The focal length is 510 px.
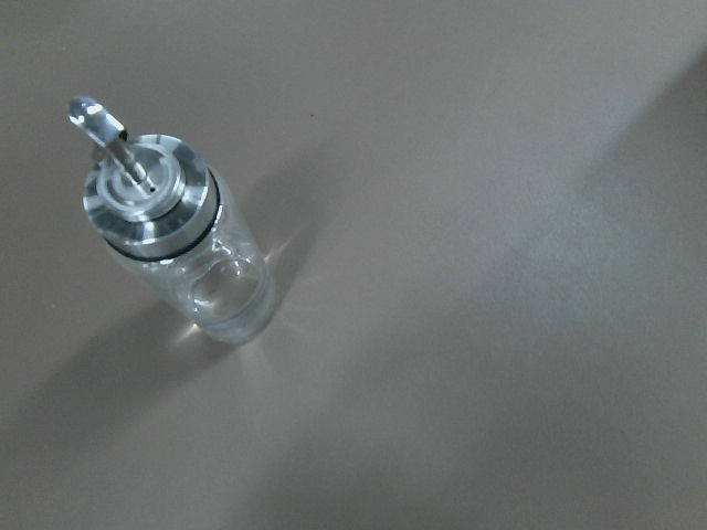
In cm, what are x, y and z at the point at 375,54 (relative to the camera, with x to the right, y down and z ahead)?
(1.7, -17.6, 43.0)

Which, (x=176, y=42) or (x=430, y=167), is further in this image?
(x=176, y=42)

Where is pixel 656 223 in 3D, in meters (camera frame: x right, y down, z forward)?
(0.225, -0.030, 0.380)

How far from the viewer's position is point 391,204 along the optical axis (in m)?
0.385

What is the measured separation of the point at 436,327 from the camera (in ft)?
1.163

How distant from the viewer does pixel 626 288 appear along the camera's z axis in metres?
0.363

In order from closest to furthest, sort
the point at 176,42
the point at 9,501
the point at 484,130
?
the point at 9,501 → the point at 484,130 → the point at 176,42

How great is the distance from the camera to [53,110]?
1.356 ft

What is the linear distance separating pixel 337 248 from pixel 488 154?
142mm

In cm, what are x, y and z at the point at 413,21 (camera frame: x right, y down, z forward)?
(5.1, -20.9, 44.1)

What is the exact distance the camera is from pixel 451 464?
32.6 cm

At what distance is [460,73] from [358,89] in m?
0.086

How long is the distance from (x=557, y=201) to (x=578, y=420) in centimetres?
15.8

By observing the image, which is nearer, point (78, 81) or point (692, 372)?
point (692, 372)

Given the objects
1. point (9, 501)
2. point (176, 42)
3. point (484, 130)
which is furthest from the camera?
point (176, 42)

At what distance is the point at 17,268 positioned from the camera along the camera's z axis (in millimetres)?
369

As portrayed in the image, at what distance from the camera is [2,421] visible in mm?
335

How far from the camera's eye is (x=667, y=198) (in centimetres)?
38.6

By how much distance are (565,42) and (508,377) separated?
0.949 feet

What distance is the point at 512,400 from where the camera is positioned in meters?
0.339

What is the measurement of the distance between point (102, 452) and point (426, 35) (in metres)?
0.402

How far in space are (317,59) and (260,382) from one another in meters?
0.268

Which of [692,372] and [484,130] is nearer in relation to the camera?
[692,372]
